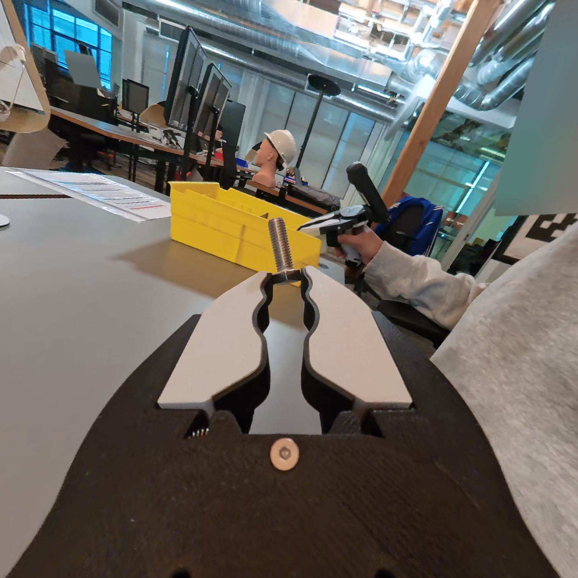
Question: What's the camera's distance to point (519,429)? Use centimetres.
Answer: Approx. 19.7 centimetres

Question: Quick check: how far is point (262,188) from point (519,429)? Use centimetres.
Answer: Approx. 178.2 centimetres

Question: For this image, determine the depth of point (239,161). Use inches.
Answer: Approx. 182.2 inches

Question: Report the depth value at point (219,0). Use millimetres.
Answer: Approx. 3815 millimetres

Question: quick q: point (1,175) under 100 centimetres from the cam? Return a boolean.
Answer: True

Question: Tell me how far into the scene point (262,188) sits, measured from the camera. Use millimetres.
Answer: Approx. 1729 millimetres

